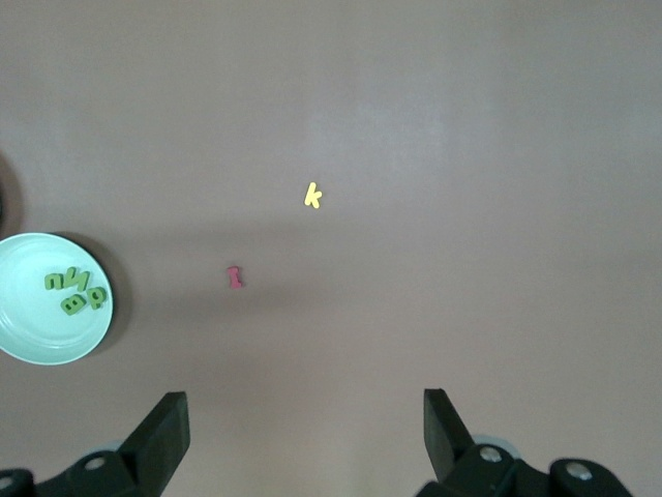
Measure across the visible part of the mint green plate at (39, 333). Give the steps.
Real size ≈ 19.2 cm
Edges: (56, 236), (56, 363)
Apparent size = 363 − 236 = 127 px
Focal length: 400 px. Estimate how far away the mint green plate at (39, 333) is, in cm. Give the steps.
Distance = focal length × real size ÷ apparent size = 400 × 19.2 ÷ 127 = 60.5 cm
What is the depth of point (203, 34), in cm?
54.7
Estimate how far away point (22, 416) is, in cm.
63.5
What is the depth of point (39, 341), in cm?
60.5
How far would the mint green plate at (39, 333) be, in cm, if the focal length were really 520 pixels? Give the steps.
Distance = focal length × real size ÷ apparent size = 520 × 19.2 ÷ 127 = 78.6 cm
